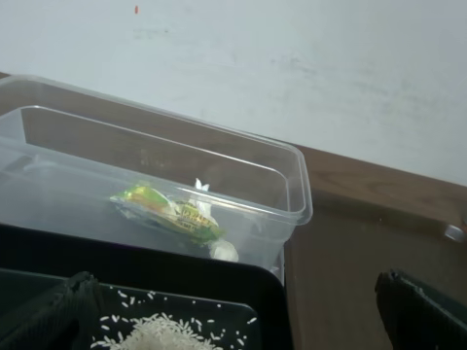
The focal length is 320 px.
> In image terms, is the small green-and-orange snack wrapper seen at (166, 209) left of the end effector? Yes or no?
Yes.
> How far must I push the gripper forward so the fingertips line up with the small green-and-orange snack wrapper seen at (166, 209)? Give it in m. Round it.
0.14 meters.
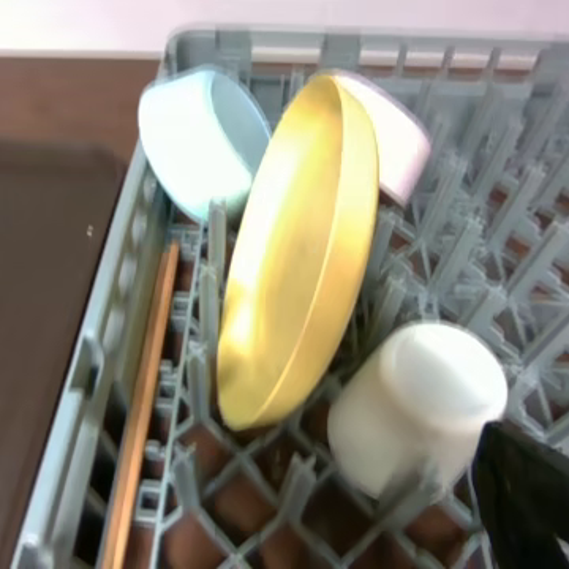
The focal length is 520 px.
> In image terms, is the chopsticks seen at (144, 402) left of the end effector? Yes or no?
Yes.
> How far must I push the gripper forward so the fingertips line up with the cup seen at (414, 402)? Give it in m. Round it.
0.11 meters.
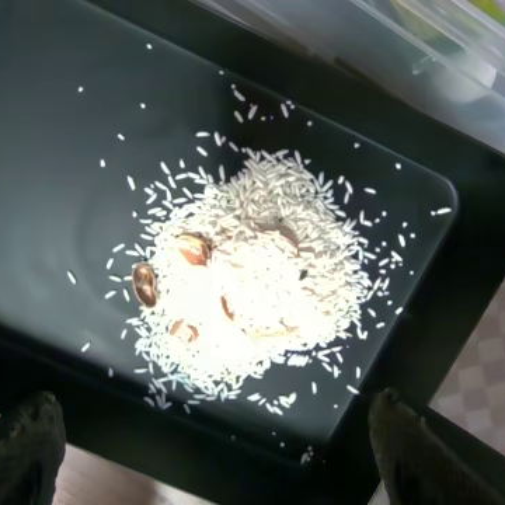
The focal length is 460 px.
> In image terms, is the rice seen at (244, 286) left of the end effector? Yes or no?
No.
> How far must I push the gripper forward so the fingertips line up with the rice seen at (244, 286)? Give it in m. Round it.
0.11 meters.
